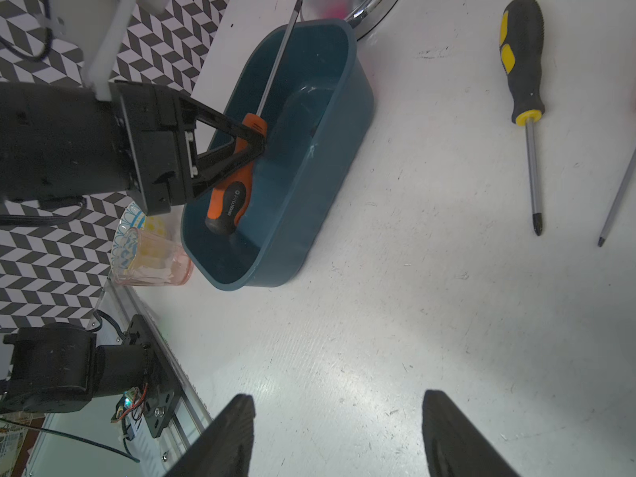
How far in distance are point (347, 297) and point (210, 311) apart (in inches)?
7.87

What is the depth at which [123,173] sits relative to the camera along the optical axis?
164 millimetres

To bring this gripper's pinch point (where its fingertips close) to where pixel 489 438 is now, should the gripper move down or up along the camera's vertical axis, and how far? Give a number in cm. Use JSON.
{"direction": "down", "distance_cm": 5.8}

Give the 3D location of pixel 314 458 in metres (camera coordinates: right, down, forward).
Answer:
(-0.003, 0.171, 0.214)

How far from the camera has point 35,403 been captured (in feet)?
0.89

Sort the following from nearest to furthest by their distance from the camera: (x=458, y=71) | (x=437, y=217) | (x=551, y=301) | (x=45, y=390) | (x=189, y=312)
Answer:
(x=551, y=301), (x=437, y=217), (x=458, y=71), (x=45, y=390), (x=189, y=312)

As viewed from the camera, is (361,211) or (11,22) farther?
(11,22)

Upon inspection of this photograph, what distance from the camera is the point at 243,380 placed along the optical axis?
0.28 meters

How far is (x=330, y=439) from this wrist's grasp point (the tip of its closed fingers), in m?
0.15

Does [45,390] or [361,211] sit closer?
[361,211]

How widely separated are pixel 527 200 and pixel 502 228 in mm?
22

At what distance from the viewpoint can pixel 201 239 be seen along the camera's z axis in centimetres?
29.5

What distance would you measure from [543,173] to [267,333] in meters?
0.26

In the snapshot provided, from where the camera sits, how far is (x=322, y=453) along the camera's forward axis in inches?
8.29

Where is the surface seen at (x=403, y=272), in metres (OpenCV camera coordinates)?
(0.068, 0.025, 0.210)

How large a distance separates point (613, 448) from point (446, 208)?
0.491ft

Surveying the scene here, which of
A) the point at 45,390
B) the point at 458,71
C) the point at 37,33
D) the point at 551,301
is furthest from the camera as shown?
the point at 37,33

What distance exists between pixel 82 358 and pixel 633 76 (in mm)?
525

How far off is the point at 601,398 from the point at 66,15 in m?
0.34

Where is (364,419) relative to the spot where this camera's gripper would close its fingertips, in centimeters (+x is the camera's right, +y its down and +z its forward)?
(3.0, 7.5, 10.6)

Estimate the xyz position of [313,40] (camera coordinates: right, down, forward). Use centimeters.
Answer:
(-0.4, -18.0, 26.7)

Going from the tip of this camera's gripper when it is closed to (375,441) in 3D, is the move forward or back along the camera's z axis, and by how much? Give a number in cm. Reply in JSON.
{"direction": "forward", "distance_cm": 9.8}

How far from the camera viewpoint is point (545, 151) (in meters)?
0.18

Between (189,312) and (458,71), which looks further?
(189,312)

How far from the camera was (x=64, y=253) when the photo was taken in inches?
19.88

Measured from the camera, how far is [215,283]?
23.8cm

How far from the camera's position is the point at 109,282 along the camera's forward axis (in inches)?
21.83
